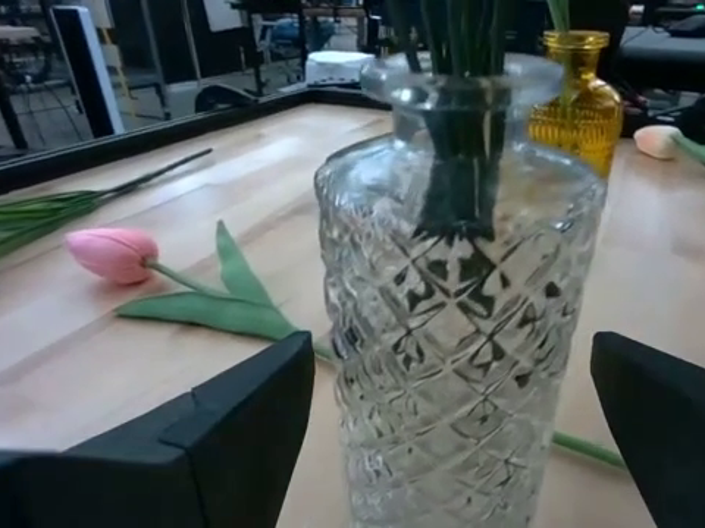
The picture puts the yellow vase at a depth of 25.2 centimeters.
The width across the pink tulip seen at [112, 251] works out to 2.8 centimeters.
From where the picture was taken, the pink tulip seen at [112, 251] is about 25.4 centimeters away.
